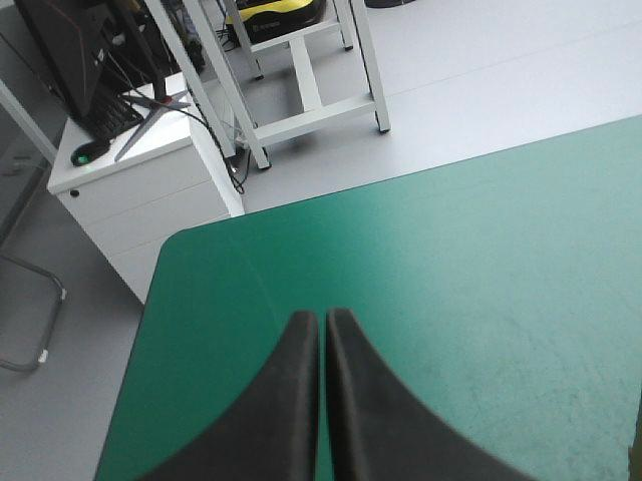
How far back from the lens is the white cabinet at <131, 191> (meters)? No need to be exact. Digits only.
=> 1.50
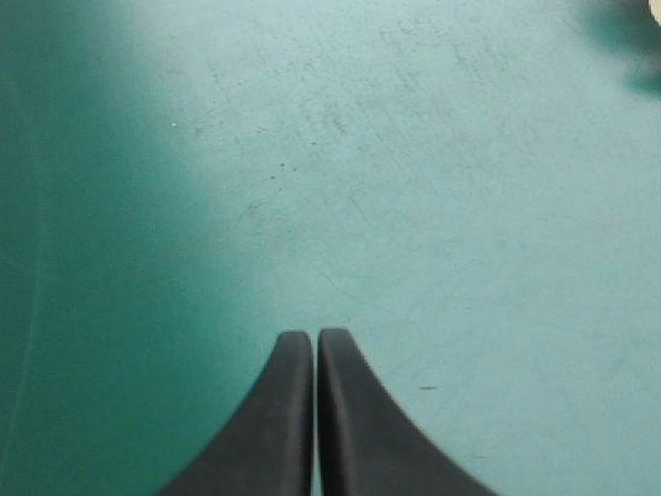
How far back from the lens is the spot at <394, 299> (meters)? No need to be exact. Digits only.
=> 0.36
